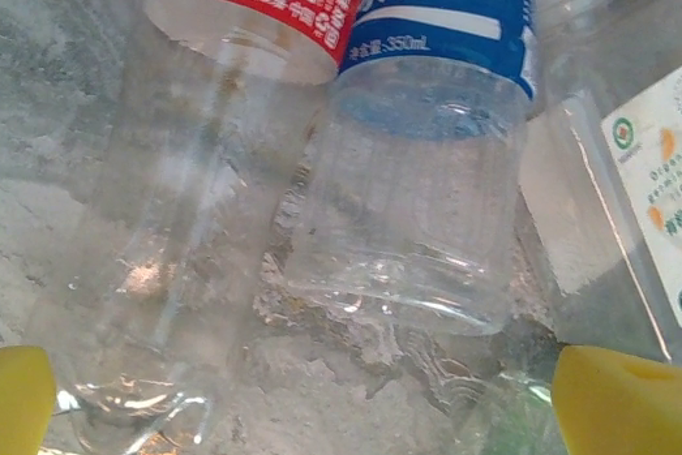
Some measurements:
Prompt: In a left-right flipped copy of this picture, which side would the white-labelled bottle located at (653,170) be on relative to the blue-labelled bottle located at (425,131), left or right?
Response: left

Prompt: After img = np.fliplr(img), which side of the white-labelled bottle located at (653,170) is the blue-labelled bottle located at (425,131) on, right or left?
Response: right

